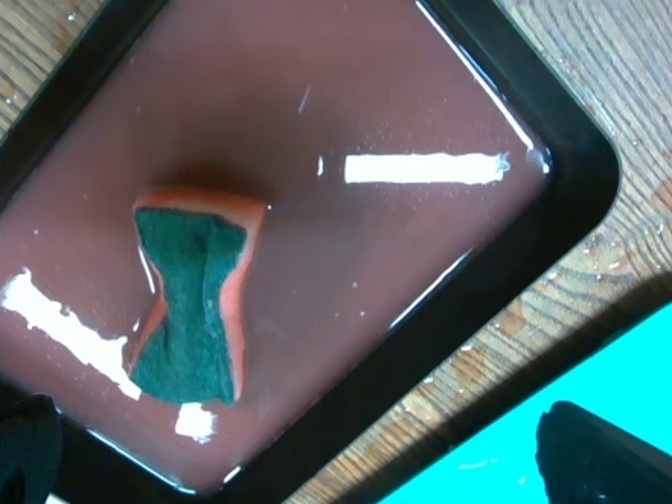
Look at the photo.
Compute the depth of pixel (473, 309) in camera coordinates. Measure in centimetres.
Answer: Approx. 22.1 centimetres.
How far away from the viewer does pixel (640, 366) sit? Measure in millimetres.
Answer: Approx. 278 millimetres.
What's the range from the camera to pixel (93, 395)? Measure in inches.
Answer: Approx. 9.4 inches.
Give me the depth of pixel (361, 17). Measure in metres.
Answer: Approx. 0.199 metres.
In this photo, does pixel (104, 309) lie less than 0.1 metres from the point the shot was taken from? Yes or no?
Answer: No.
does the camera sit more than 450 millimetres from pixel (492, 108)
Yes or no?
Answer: No.
